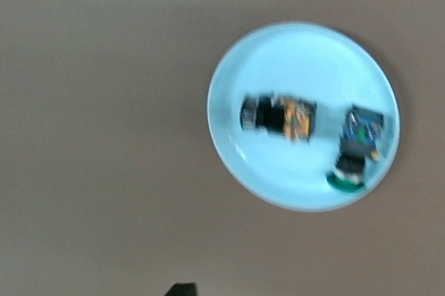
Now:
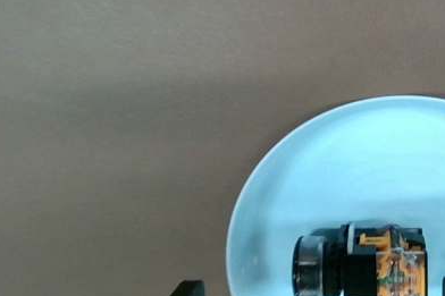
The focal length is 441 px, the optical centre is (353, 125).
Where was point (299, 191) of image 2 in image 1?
[252, 70]
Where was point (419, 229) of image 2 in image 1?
[315, 103]
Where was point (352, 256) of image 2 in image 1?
[273, 108]
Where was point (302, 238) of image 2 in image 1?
[248, 94]
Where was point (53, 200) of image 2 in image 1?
[113, 53]
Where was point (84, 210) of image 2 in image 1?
[130, 62]
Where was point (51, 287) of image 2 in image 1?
[105, 104]
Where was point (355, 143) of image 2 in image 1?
[286, 48]
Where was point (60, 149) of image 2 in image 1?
[121, 24]
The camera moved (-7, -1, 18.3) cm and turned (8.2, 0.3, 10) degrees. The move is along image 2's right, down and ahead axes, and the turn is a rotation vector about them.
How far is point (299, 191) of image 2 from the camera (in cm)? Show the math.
Same point in image 1: (252, 70)
Lens distortion: small
Without the rotation = (252, 70) rotated by (-8.2, -0.3, -10) degrees = (248, 152)
Disparity in x = 248 - 299 = -51 px
Pixels from centre = 248 - 353 = -105 px
Depth = (focal length × move right - pixels from centre × move ahead) / disparity = (441 × (-7) - (-105) × 18.3) / (-51) = (-3087 - (-1921.5)) / (-51) = -1165.5 / (-51) = 22.9 cm
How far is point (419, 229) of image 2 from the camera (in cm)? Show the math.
Same point in image 1: (315, 103)
Lens distortion: small
Without the rotation = (315, 103) rotated by (-8.2, -0.3, -10) degrees = (315, 173)
Disparity in x = 315 - 419 = -104 px
Pixels from centre = 315 - 353 = -38 px
Depth = (focal length × move right - pixels from centre × move ahead) / disparity = (441 × (-7) - (-38) × 18.3) / (-104) = (-3087 - (-695.4)) / (-104) = -2391.6 / (-104) = 23.0 cm
